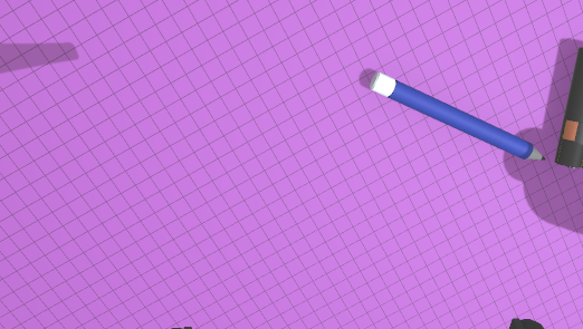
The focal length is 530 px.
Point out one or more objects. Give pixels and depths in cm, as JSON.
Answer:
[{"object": "pen", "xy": [454, 117], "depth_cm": 28.6}]

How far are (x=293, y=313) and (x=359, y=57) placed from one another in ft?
0.51

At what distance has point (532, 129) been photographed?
0.989 feet

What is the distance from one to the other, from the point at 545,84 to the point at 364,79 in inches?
4.10

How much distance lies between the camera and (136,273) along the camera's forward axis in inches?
12.08

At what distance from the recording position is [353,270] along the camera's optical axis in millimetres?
315

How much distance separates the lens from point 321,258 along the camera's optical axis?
31.2 centimetres

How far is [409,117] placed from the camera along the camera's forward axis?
11.62 inches

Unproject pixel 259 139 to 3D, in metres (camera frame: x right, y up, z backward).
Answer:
(-0.017, 0.013, -0.293)

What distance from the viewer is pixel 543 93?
29.7cm

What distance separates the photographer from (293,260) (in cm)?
31.1

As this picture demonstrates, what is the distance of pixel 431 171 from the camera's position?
30.3cm

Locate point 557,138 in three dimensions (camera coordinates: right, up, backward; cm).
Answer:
(15.6, 1.5, -30.4)
